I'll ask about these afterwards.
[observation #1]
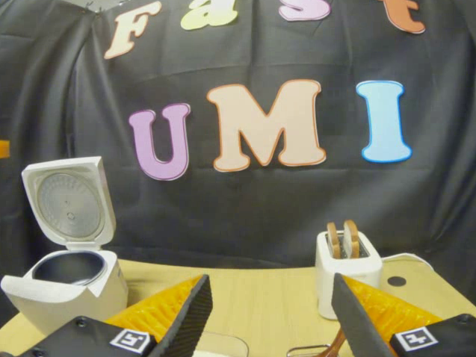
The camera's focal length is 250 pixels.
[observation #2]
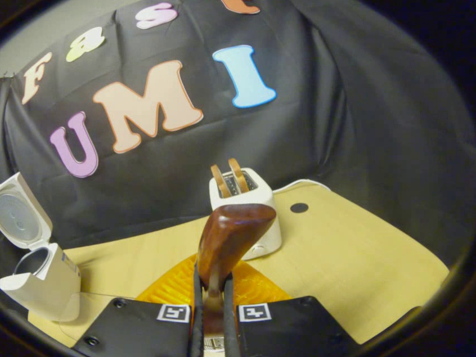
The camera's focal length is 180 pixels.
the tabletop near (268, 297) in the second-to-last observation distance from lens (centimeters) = 53.8
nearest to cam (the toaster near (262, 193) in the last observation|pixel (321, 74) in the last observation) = toaster near (262, 193) in the last observation
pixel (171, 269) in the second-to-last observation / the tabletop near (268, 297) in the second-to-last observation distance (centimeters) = 33.6
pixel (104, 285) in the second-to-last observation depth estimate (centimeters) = 37.5
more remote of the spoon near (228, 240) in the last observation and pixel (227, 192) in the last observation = pixel (227, 192) in the last observation
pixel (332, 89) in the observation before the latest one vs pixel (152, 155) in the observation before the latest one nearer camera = pixel (332, 89) in the observation before the latest one
